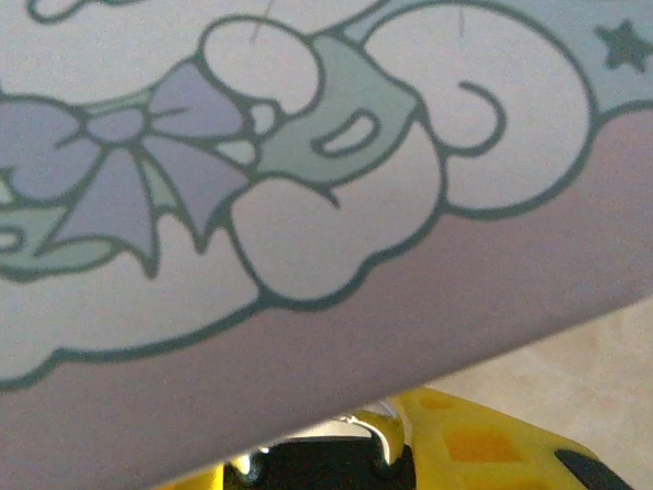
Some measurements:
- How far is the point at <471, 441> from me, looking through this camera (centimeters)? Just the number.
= 6.6
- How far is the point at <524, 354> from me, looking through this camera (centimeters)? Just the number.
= 13.8
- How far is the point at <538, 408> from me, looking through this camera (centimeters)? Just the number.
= 13.8
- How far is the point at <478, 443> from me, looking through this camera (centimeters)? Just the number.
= 6.5
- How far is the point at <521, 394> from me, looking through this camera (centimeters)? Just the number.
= 13.7
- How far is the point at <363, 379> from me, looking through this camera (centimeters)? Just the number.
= 4.6
